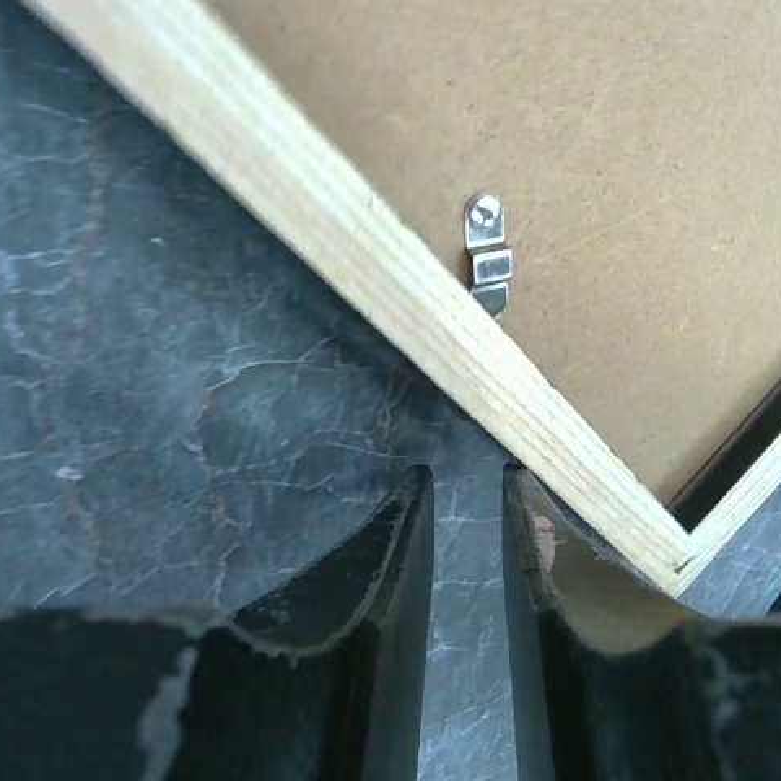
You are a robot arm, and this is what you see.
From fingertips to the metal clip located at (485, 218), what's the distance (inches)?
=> Roughly 2.1 inches
